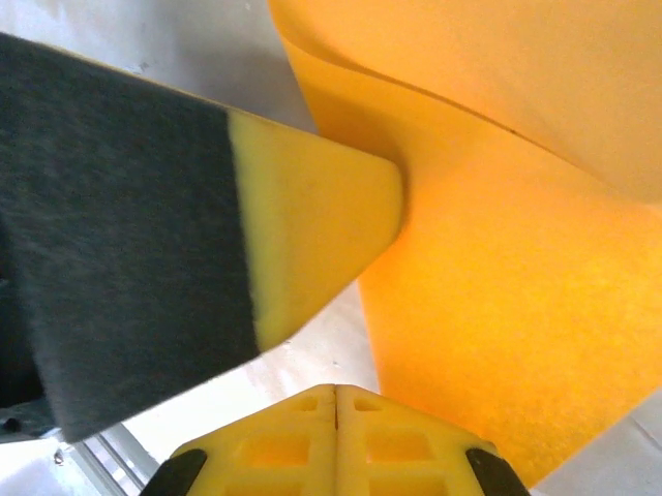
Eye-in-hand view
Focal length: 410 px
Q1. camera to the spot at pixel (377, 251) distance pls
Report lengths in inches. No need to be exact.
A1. around 3 inches

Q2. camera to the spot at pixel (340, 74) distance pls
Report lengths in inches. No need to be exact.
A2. around 3 inches

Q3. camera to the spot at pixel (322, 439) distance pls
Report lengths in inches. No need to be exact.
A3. around 3 inches

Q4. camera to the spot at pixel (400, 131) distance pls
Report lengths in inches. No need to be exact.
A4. around 3 inches

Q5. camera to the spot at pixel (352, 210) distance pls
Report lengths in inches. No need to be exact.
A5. around 3 inches

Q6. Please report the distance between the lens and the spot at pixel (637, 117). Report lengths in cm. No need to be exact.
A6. around 6 centimetres

